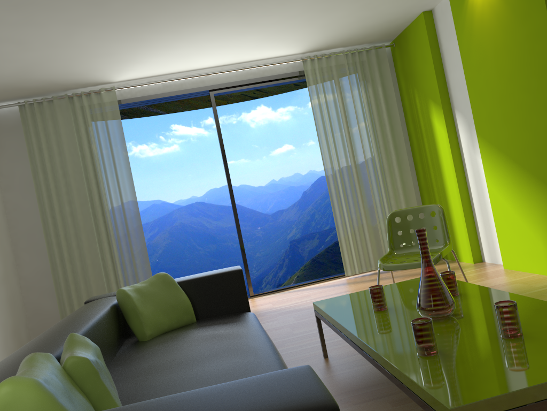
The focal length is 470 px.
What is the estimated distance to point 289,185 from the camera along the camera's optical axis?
11686 millimetres

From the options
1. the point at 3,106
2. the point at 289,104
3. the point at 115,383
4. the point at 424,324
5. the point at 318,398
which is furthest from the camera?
the point at 289,104

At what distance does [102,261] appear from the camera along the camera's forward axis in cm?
511

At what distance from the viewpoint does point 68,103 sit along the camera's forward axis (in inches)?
199

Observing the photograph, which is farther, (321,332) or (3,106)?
(3,106)

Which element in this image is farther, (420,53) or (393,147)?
(393,147)

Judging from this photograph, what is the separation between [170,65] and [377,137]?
2479 mm

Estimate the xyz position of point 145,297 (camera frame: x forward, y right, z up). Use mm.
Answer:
(2774, -752, -540)

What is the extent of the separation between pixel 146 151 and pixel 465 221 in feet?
26.9

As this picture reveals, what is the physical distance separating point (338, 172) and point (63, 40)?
10.1ft

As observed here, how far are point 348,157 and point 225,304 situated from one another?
9.76 feet

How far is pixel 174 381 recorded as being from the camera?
1863mm

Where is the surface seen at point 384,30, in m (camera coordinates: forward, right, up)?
(5.20, 1.22, 1.92)

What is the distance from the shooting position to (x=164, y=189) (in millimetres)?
11294

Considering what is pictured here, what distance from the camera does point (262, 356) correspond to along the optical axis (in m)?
2.02

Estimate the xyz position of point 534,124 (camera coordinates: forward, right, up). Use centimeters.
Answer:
(361, 199, 61)

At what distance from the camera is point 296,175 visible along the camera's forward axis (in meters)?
11.7

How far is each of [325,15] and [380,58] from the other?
1.38m

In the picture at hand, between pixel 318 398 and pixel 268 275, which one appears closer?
pixel 318 398

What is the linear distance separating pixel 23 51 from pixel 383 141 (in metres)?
3.76

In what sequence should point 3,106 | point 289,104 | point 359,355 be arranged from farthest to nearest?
point 289,104 > point 3,106 > point 359,355

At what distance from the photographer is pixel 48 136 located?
5067 mm

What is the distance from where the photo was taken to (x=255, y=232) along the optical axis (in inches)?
459
